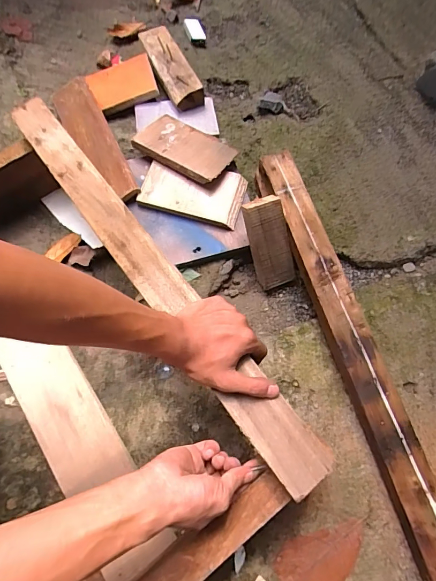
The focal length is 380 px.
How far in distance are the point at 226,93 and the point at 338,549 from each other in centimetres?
90.9

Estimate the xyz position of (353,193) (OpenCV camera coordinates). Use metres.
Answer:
(0.275, -0.195, 0.757)

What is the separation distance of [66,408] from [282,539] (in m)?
0.373

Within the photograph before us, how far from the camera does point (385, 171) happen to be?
30.52 inches

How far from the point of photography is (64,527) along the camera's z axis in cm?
31.3

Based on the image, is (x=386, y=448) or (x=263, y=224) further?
(x=263, y=224)

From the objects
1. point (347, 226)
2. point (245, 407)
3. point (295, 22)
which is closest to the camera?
point (245, 407)

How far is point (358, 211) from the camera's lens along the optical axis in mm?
744

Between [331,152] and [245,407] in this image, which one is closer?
[245,407]

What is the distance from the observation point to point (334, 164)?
791 mm

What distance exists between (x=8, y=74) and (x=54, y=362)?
0.688 meters

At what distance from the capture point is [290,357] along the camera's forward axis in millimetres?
630

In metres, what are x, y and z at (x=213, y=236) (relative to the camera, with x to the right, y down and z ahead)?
(-0.007, -0.099, 0.696)

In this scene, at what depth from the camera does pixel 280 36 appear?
3.099ft

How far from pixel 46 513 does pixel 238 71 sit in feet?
3.066

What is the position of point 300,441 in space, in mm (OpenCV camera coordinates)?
(89, 163, 408)

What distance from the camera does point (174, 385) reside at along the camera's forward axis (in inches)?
24.47

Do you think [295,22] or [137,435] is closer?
[137,435]

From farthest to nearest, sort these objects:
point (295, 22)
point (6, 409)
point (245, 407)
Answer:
1. point (295, 22)
2. point (6, 409)
3. point (245, 407)

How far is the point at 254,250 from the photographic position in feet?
2.208

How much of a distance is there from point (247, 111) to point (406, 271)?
489 millimetres

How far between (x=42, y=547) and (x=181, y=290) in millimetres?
288

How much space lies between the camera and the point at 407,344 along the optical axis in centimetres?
62.7
